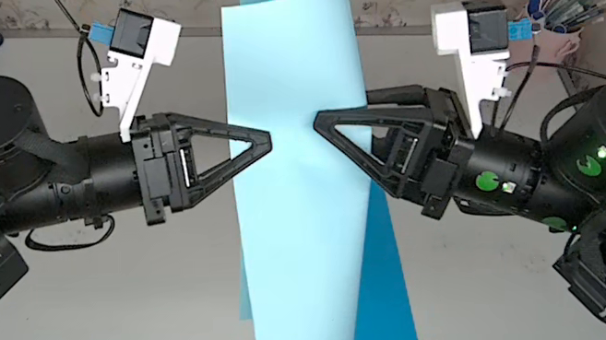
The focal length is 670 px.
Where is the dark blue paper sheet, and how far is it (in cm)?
(385, 317), 89.4 cm
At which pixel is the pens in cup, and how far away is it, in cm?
(564, 6), 113.1 cm
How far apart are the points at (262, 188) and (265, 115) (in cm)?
5.4
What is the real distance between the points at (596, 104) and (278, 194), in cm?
21.8
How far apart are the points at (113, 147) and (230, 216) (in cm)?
10.0
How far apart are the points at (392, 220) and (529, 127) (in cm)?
54.0
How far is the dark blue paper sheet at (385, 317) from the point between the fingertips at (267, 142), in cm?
50.5
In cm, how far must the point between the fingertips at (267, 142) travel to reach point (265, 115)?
2.0
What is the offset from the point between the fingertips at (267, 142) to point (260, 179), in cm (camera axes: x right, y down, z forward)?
-0.5, 2.7, -0.1
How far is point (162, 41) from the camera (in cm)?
47.3
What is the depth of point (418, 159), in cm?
46.4
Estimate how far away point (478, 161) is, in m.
0.469
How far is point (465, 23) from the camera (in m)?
0.446
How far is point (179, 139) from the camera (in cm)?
47.3
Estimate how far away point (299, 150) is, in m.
0.505
